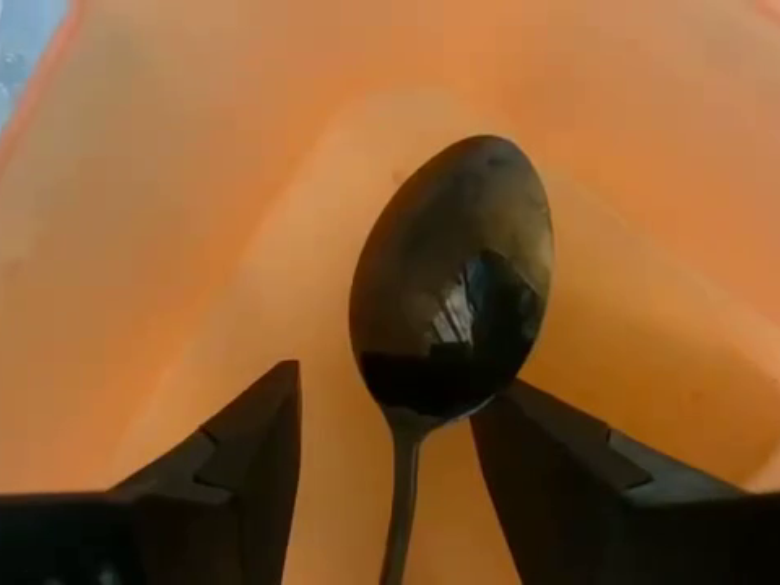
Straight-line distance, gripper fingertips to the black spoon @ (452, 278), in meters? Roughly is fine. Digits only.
0.03
